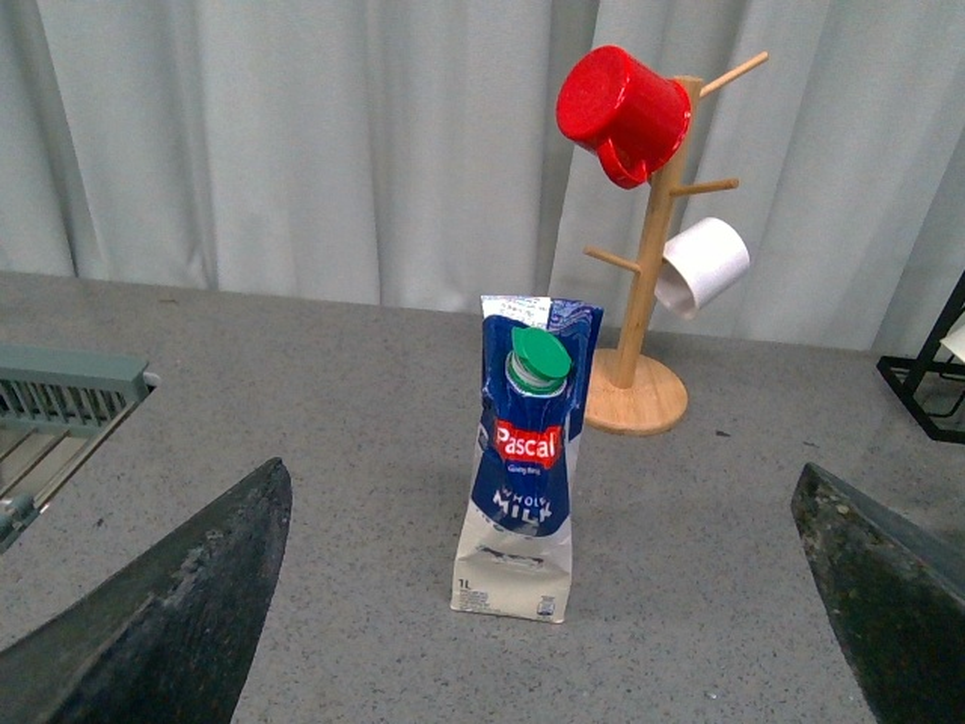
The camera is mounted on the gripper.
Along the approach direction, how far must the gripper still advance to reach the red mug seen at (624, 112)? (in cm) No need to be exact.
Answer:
Roughly 35 centimeters ahead of the tips.
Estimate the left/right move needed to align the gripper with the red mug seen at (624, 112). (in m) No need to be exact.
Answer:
0.08 meters to the right, more or less.
